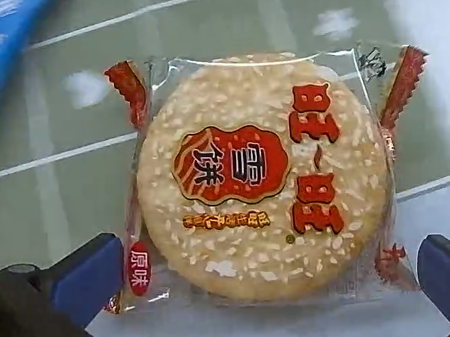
Side to side, the width of the round rice cracker near 265,263 is about 2.6 inches.
Judging by eye, the round rice cracker near 265,263 is 4.9 inches from the camera.
